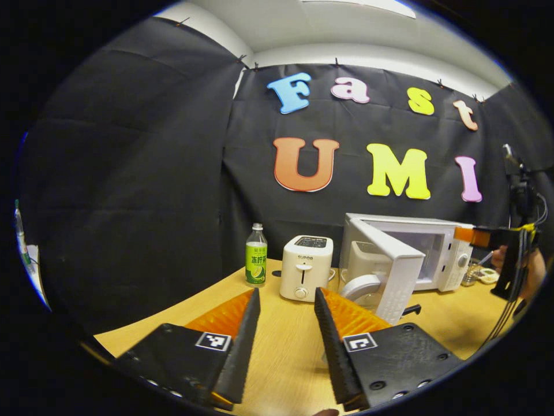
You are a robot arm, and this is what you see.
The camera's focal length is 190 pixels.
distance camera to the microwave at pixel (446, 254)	344 millimeters
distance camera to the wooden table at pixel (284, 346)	236 millimeters
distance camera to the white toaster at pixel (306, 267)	391 millimeters
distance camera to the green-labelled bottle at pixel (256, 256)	471 millimeters
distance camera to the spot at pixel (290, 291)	408 millimeters
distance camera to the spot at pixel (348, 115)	794 millimeters
